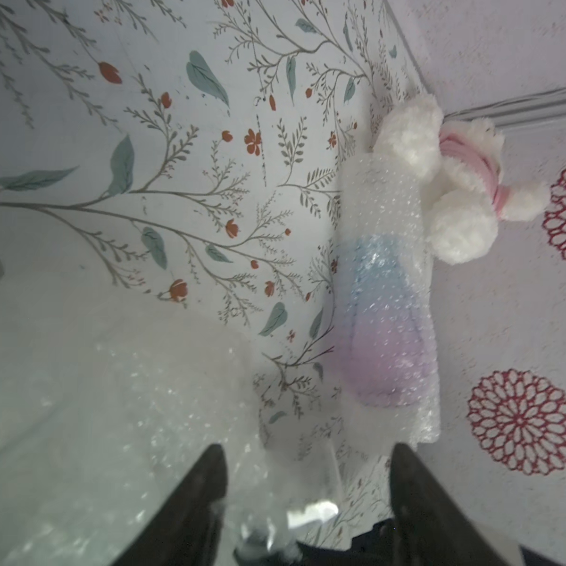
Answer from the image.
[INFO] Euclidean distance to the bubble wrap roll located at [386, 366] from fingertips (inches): 8
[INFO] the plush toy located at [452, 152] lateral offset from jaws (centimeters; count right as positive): 19
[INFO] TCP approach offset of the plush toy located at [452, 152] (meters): 0.39
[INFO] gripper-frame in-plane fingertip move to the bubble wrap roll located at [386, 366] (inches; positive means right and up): [3, -4]
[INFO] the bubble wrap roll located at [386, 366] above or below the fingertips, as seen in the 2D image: above
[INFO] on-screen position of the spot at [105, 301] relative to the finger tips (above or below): above
